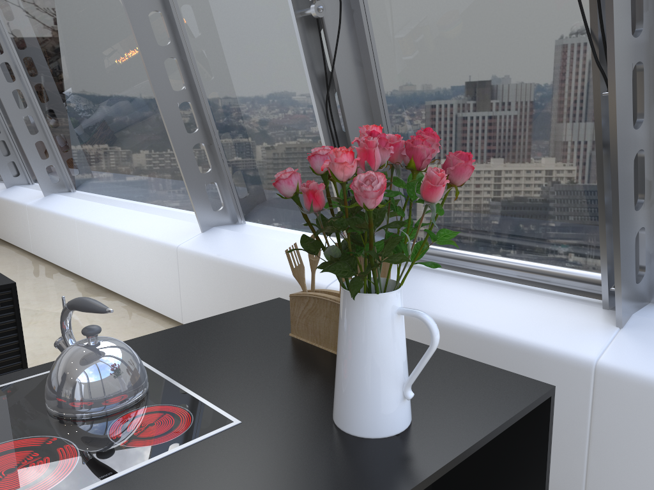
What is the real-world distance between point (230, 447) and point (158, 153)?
13.3ft

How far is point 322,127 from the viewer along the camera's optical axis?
274 cm

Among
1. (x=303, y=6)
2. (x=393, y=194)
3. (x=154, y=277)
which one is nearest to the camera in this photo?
(x=393, y=194)

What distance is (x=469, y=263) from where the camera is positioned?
266 centimetres

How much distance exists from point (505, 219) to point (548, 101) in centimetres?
59

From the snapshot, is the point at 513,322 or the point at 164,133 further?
the point at 164,133

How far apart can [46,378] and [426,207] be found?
1.03 meters

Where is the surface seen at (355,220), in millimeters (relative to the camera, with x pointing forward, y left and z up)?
(988, -50, 43)

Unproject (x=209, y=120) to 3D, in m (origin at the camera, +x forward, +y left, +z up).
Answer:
(3.97, 0.82, 0.87)

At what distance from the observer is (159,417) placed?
1.19 meters

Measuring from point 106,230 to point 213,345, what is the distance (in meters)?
3.68

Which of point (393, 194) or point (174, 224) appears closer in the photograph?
point (393, 194)

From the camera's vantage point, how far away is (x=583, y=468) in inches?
80.0

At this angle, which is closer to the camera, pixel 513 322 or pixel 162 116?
pixel 513 322

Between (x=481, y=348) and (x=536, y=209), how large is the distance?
663mm

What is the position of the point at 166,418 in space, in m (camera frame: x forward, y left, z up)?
(1.18, 0.34, -0.36)

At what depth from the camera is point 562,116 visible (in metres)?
2.19

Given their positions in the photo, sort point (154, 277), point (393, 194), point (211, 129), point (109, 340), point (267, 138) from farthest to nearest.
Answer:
point (154, 277) > point (211, 129) > point (267, 138) > point (109, 340) > point (393, 194)

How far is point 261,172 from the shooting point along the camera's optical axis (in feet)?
12.5

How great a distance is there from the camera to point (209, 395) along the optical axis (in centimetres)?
129

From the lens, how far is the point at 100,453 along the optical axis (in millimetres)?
1061

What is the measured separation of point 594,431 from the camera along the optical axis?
1.98m

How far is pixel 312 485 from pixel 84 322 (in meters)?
3.89
